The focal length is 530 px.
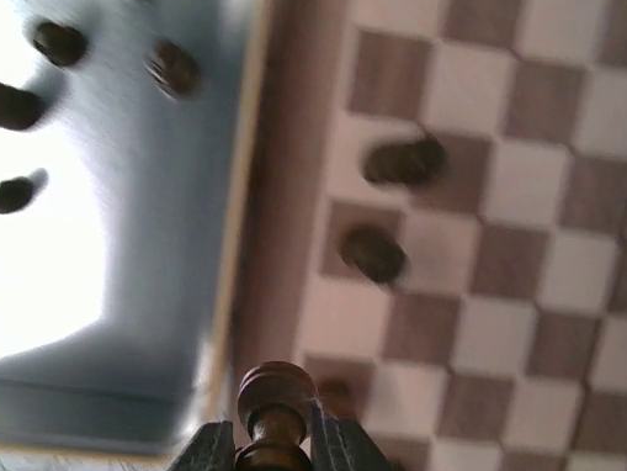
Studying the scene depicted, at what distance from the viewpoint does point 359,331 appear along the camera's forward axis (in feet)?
0.685

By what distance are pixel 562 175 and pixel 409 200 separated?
0.060m

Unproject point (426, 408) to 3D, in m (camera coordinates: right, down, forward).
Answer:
(0.046, 0.071, 0.217)

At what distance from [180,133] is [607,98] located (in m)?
0.164

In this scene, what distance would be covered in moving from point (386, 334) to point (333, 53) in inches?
4.24

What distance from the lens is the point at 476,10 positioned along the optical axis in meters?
0.198

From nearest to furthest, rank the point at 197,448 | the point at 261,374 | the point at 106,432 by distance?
the point at 197,448
the point at 261,374
the point at 106,432

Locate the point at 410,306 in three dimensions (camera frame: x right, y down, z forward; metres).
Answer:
(0.038, 0.028, 0.210)

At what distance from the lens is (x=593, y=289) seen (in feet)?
0.718

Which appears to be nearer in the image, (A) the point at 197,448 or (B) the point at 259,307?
(A) the point at 197,448

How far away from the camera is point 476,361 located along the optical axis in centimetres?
21.7

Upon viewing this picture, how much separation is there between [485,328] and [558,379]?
0.129ft

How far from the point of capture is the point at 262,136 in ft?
0.643

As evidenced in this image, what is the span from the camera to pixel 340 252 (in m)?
0.203

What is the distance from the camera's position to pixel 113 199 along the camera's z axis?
0.209 meters

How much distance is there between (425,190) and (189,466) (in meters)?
0.155

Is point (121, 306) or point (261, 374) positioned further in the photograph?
point (121, 306)

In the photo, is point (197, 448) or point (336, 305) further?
point (336, 305)

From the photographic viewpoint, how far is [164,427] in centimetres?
20.3

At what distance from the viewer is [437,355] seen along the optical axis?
214 millimetres

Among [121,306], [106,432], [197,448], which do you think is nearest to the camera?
[197,448]

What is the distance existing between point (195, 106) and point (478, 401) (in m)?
0.165

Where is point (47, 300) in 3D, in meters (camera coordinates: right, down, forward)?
(-0.110, 0.027, 0.209)
